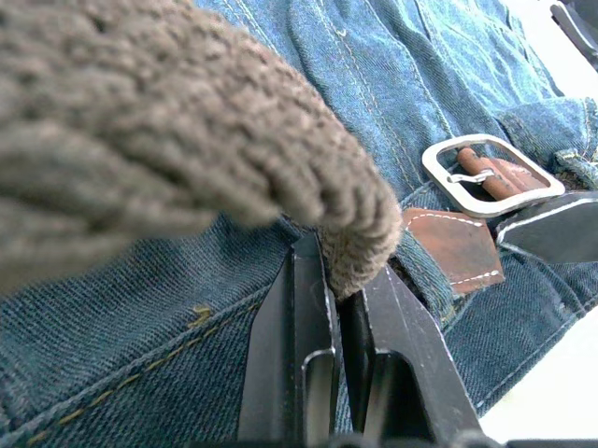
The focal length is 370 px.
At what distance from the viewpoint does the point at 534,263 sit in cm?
14.7

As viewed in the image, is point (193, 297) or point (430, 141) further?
point (430, 141)

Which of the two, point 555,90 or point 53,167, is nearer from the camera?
point 53,167

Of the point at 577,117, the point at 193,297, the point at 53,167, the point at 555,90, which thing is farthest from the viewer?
the point at 555,90

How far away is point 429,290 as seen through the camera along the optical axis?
4.12 inches

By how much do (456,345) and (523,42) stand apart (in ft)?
1.098

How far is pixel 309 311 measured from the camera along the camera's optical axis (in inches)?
2.59

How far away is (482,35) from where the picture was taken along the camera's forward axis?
0.288 meters

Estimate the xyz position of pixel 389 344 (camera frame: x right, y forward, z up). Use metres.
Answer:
(0.015, 0.061, -0.020)

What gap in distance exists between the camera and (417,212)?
0.125m

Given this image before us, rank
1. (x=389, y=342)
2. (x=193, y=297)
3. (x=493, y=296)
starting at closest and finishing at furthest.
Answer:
1. (x=389, y=342)
2. (x=193, y=297)
3. (x=493, y=296)

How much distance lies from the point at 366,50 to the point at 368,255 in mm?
138

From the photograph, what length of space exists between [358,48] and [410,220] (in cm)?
9.2

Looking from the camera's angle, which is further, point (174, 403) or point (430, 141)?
point (430, 141)

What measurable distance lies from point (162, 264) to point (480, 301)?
4.14 inches

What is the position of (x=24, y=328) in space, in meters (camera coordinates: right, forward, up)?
(-0.055, 0.073, -0.021)

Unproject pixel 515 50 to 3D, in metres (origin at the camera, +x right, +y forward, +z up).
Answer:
(0.174, 0.293, 0.141)

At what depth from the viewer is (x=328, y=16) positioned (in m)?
0.169

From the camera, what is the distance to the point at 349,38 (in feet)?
0.551

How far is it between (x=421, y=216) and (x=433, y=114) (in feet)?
0.223

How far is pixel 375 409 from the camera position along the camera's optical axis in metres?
0.064

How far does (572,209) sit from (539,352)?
52mm

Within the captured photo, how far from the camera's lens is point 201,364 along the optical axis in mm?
81
